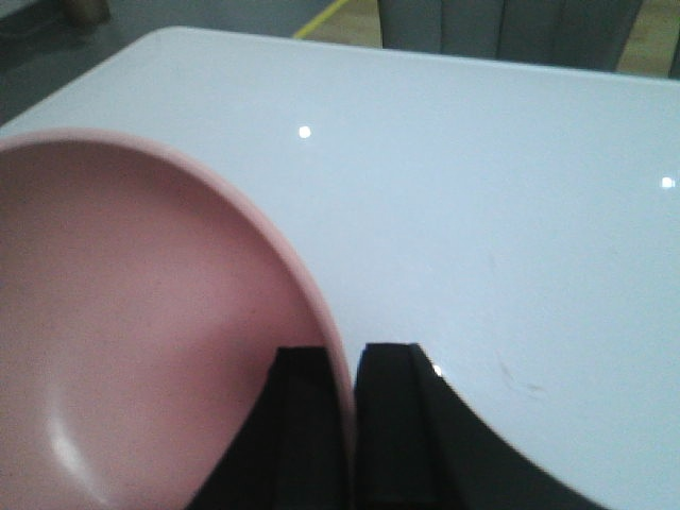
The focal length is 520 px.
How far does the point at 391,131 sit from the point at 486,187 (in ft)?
0.411

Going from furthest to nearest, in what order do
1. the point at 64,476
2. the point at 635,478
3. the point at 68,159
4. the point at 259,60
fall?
the point at 259,60
the point at 635,478
the point at 64,476
the point at 68,159

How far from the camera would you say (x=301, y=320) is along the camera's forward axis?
14.5 cm

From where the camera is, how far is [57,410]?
0.156m

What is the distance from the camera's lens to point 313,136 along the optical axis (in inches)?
21.38

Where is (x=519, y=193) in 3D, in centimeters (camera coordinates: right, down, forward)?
(15.3, -4.1, 44.1)

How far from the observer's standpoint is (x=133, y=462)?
0.510 ft

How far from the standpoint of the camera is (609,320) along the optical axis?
0.346 m

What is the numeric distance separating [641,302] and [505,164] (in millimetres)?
170

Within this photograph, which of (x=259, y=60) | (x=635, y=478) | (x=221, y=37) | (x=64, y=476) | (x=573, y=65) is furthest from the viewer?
(x=573, y=65)

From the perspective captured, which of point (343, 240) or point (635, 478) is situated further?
point (343, 240)

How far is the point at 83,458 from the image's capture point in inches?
6.10

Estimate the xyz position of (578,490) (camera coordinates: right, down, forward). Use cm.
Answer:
(12.8, 13.1, 27.9)

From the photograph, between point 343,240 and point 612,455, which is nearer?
point 612,455

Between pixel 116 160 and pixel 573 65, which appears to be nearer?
pixel 116 160

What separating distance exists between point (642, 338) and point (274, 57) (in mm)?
536

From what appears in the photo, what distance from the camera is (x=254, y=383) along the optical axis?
0.153m

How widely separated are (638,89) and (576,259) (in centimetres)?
24.7

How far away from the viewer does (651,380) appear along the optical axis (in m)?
0.314

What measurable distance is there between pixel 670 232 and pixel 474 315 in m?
0.165

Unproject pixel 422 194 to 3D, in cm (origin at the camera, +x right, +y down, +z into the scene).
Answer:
(7.5, -4.2, 45.7)

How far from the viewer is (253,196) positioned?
1.601ft

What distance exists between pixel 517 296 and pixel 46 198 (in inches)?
12.30
